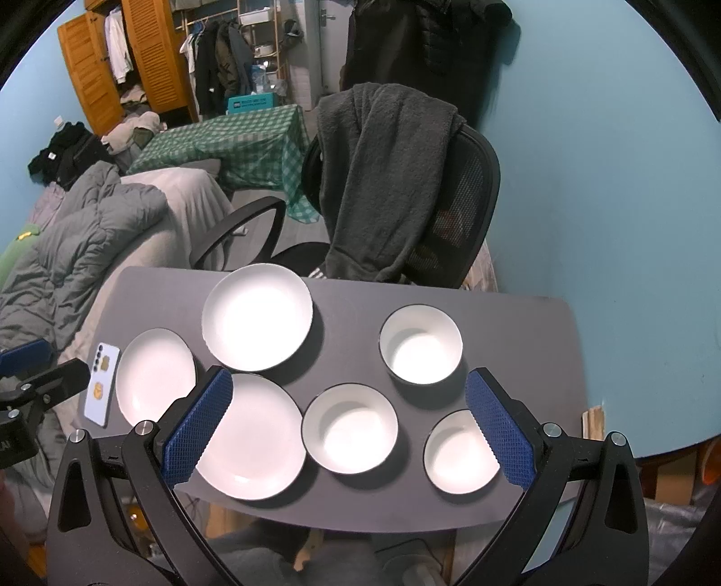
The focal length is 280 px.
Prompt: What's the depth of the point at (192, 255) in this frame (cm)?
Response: 54.3 centimetres.

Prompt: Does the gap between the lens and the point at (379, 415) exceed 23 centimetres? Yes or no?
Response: Yes.

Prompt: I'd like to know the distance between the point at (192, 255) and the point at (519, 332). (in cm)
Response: 66.0 centimetres.

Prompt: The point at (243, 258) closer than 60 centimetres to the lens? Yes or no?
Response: No.

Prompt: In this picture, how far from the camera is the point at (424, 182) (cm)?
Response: 43.9 centimetres.

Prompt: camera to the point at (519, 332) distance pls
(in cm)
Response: 38.6 centimetres.

